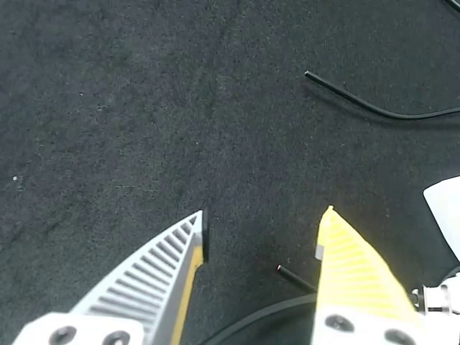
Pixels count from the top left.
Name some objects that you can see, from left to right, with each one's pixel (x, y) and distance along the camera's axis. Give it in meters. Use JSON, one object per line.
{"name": "black cable", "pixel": [256, 316], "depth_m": 0.176}
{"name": "black cable", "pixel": [306, 287], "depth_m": 0.184}
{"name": "white object", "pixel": [443, 198], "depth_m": 0.203}
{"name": "white object", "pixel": [446, 296], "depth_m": 0.183}
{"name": "black cable", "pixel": [456, 269], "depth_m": 0.199}

